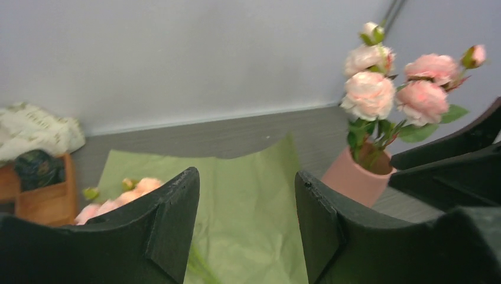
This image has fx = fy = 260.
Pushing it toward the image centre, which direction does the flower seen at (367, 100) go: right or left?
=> Left
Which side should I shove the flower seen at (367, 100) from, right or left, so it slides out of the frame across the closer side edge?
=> Left
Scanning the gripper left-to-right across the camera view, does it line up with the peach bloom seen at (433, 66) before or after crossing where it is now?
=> After
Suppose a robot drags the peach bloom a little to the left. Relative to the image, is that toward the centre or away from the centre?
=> Toward the centre
